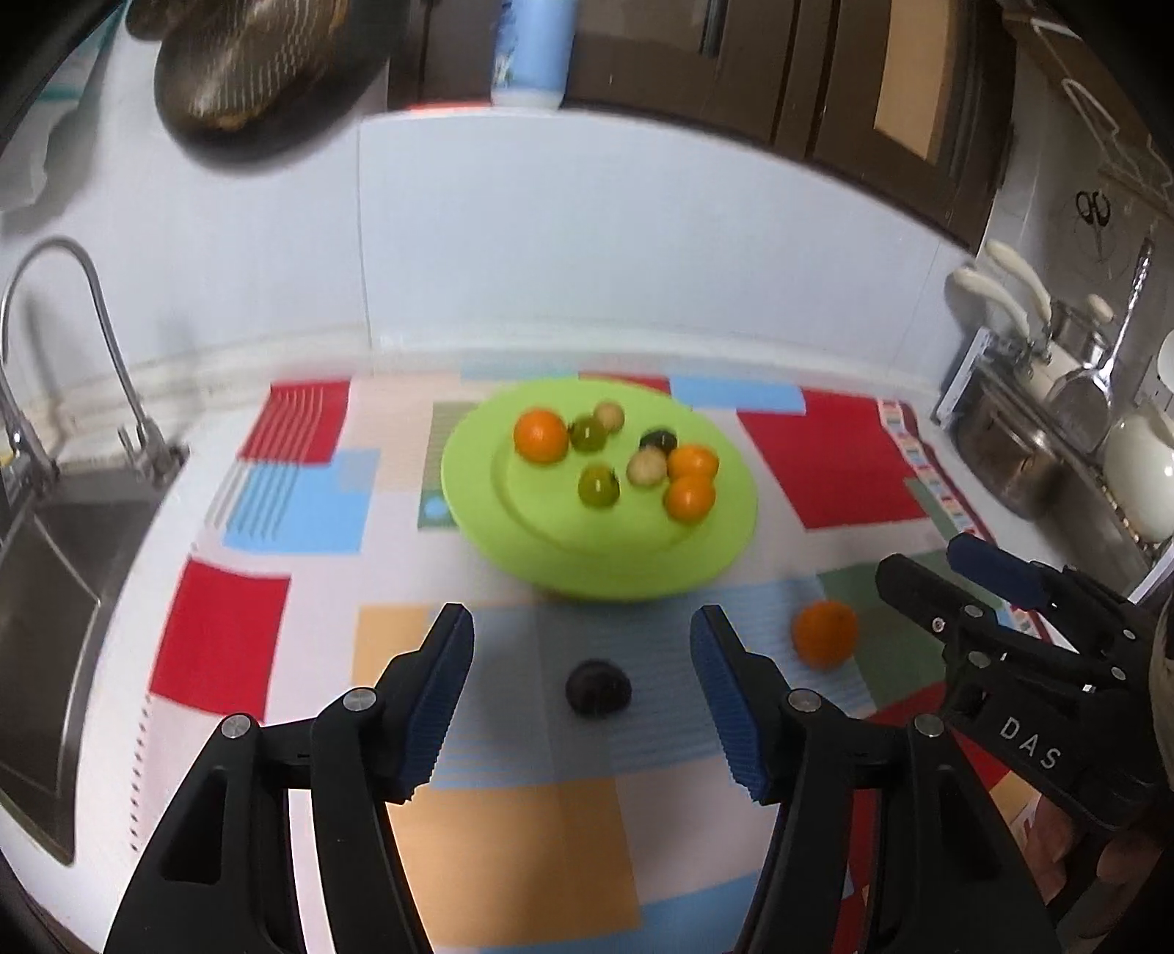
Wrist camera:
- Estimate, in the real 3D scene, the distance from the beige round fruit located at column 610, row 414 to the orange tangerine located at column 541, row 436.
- The distance is about 7.0 cm.
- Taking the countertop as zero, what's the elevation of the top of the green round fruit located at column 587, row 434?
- It reaches 2.7 cm.
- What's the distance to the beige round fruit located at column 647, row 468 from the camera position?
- The camera is 30.3 cm from the beige round fruit located at column 647, row 468.
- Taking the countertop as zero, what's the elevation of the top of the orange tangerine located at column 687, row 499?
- Its top is 3.1 cm up.
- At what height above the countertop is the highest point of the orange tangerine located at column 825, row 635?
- It reaches 3.3 cm.
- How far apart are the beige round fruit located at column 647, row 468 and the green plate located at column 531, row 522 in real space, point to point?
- roughly 8.6 cm
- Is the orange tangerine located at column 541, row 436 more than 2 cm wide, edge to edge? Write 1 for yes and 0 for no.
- 1
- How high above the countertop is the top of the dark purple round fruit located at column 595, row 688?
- Its top is 2.4 cm up.
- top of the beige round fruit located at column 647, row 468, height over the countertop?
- Its top is 2.7 cm up.
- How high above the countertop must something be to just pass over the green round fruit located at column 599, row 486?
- Its top is 2.9 cm up.
